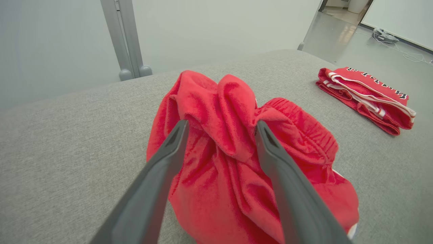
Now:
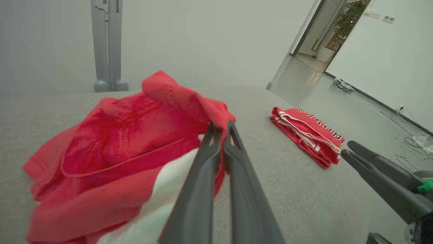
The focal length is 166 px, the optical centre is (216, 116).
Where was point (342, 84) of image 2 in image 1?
[384, 35]
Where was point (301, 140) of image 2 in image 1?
[360, 104]
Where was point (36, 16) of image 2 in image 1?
[47, 12]
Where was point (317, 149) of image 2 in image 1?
[382, 114]
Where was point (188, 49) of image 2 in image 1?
[206, 20]
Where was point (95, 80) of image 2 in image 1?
[119, 70]
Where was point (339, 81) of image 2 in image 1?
[379, 32]
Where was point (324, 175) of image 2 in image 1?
[394, 144]
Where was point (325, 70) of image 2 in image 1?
[361, 22]
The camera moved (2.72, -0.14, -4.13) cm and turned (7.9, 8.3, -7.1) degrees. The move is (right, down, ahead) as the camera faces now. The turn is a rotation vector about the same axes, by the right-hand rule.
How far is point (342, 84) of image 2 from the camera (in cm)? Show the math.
In image 1: (384, 35)
Lens distortion: too large to triangulate
Depth ≈ 294.8 cm
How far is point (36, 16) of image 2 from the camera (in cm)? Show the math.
In image 1: (47, 12)
Lens distortion: too large to triangulate
Depth ≈ 38.4 cm
